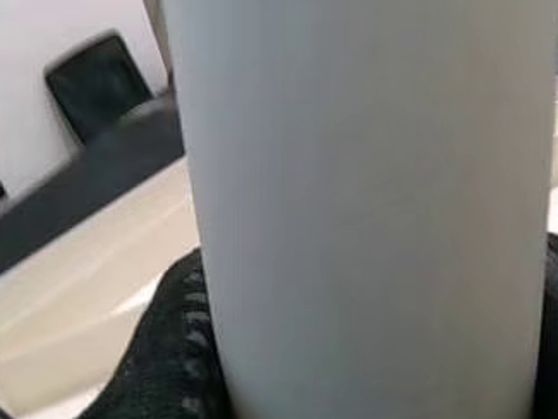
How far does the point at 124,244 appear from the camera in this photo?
1.528 feet

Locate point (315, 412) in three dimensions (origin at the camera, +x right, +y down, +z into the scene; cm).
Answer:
(0.3, 1.8, 6.1)

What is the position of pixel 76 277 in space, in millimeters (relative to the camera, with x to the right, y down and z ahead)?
(-126, 43, 438)

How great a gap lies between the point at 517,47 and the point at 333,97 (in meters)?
0.016

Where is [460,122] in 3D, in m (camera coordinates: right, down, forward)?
(0.014, -0.007, 0.055)

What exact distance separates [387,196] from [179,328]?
0.088 ft

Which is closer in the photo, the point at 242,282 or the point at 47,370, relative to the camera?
the point at 242,282

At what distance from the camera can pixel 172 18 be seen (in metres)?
0.062

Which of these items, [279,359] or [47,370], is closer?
[279,359]

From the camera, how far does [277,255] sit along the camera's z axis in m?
0.059

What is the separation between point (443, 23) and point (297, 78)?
12mm

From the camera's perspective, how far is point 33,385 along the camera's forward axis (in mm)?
365

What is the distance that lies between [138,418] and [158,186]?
0.466 meters

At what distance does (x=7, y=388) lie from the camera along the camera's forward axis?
36.1cm

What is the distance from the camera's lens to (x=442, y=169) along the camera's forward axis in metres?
0.055

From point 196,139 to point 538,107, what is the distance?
0.030 m

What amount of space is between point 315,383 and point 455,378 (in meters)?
0.012

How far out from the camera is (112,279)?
43.9cm

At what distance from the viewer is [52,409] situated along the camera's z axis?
36.0 centimetres

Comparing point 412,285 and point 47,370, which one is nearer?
point 412,285

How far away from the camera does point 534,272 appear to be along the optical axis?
0.203 feet
